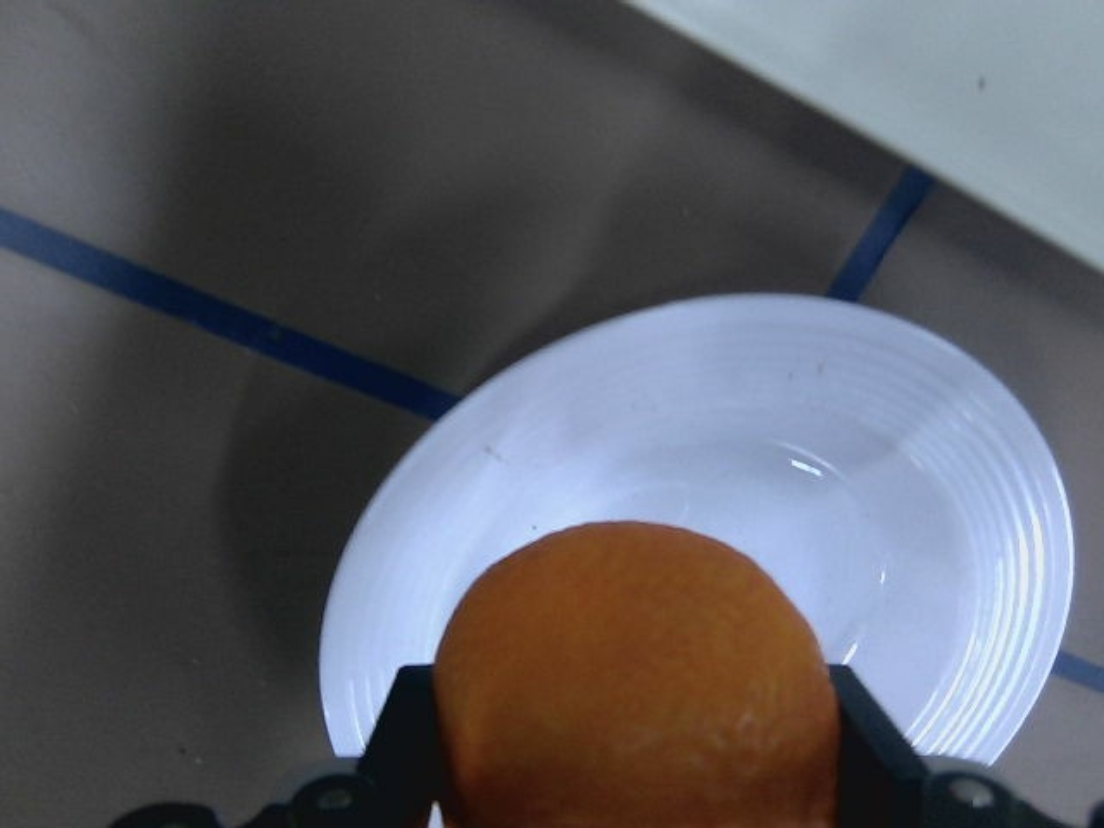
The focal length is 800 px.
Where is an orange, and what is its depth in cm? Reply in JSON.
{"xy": [630, 680], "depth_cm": 13.1}
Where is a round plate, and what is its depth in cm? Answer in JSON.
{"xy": [815, 432], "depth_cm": 22.6}
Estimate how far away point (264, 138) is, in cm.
18.8
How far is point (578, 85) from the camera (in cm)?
19.1
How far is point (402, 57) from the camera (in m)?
0.185
